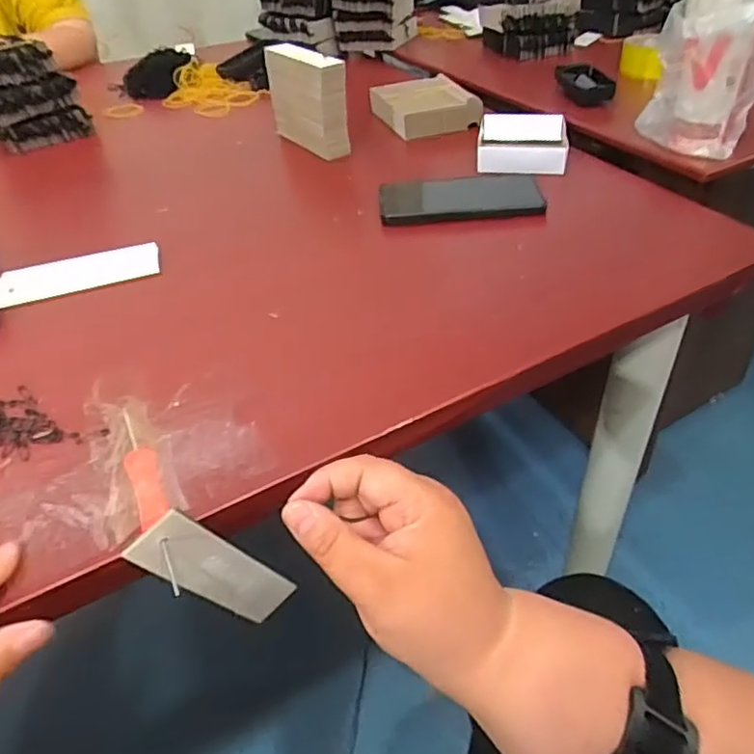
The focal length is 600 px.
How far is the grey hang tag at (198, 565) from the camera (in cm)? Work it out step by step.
Edge pixels: (143, 532), (273, 613)
Physical size ≈ 8.9 cm
Size in pixels = √((273 - 143)² + (613 - 532)²) = 153 px
Distance = focal length · physical size / size in pixels = 600 · 8.9 / 153 = 34.9 cm
